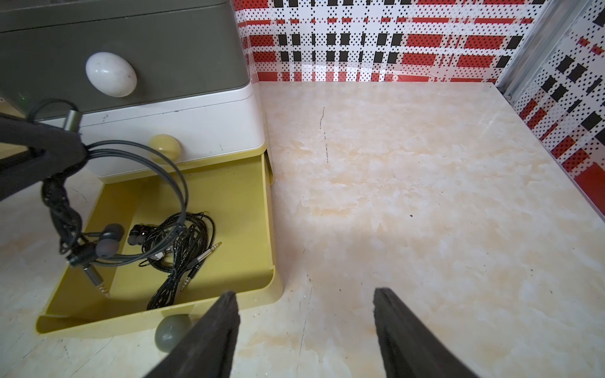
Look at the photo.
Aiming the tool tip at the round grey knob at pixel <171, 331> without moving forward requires 12 cm left and 10 cm down.
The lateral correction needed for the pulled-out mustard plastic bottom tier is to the left.
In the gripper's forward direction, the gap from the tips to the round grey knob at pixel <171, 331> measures 5 cm.
